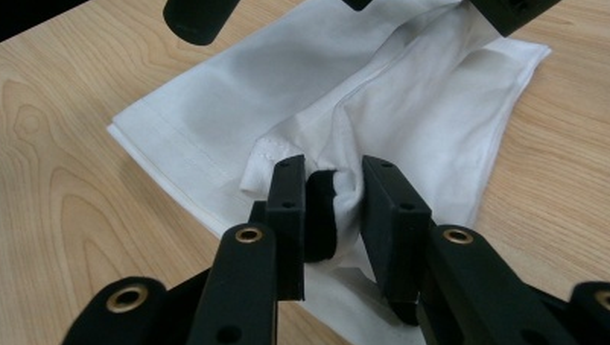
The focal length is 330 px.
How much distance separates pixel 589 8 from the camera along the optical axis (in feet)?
0.67

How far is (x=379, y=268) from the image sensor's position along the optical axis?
0.08 metres

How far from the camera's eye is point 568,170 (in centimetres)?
14.1

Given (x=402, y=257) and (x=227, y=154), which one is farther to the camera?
(x=227, y=154)

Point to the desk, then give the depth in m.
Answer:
[46, 216], 0.175 m

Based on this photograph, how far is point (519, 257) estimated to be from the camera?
123mm

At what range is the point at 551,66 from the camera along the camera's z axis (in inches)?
7.09

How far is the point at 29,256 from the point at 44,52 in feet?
0.78

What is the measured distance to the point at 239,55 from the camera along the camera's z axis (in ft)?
0.68

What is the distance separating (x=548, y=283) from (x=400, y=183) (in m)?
0.08

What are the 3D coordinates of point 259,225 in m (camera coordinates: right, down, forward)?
(-0.010, 0.012, 0.074)

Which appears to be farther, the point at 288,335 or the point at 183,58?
the point at 183,58

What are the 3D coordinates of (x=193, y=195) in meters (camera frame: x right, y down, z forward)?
(-0.053, 0.011, 0.157)

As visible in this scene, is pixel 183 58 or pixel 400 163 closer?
pixel 400 163

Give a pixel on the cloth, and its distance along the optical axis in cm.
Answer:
(297, 85), 19.2 cm

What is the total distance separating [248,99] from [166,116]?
47 mm

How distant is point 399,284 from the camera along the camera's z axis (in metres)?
0.08

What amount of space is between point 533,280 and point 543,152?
0.06 m

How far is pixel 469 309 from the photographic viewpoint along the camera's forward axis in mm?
53
